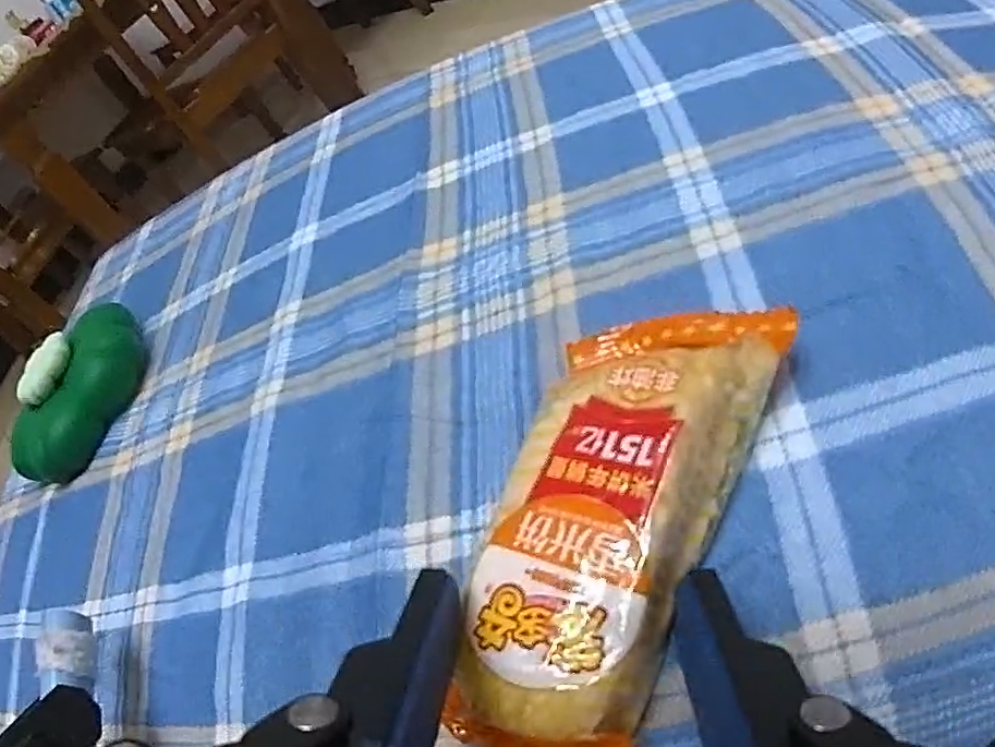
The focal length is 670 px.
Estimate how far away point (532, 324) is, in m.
0.183
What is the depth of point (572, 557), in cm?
12.0
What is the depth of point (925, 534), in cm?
11.6
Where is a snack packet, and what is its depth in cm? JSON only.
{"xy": [618, 526], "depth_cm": 12.0}
